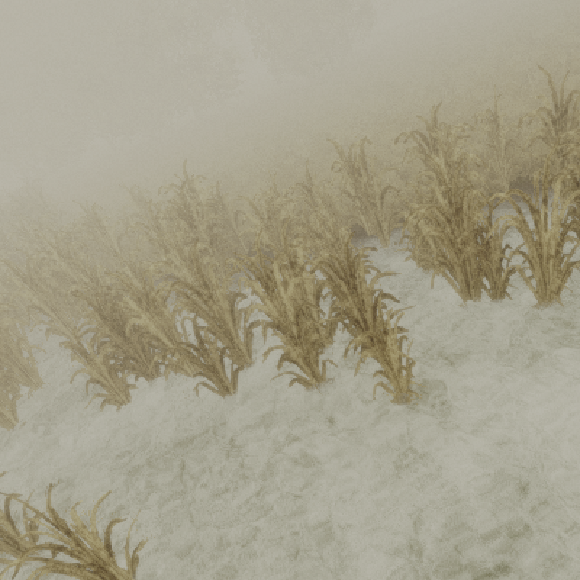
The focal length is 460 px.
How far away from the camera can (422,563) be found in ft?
12.0

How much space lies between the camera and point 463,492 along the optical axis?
3973 mm

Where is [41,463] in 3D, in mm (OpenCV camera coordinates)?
(-3231, 2300, 6714)

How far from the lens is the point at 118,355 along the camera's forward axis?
7.60 metres

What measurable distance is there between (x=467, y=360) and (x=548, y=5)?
2853 cm

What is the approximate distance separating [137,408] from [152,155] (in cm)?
2199

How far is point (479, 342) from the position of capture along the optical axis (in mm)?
5278

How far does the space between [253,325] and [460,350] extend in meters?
2.73

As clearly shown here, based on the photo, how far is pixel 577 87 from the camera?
9.23 m

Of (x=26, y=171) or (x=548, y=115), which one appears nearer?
(x=548, y=115)

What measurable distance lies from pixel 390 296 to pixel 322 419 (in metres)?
1.62

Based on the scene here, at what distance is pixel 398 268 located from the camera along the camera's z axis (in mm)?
7179

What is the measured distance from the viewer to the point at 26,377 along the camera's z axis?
26.8ft

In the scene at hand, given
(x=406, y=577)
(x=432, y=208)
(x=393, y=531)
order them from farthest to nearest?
1. (x=432, y=208)
2. (x=393, y=531)
3. (x=406, y=577)

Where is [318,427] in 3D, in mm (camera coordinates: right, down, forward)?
(351, 1544, 5252)

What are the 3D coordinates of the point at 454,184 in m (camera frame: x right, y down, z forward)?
(1.81, -1.15, 4.84)

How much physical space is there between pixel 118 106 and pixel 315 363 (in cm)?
2962

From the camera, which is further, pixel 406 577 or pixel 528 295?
pixel 528 295

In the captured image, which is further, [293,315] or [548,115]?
[548,115]

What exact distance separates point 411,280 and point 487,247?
6.00 feet

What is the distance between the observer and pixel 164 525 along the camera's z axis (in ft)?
16.5

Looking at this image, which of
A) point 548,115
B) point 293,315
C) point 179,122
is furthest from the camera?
point 179,122

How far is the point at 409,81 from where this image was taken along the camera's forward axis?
18.4 metres
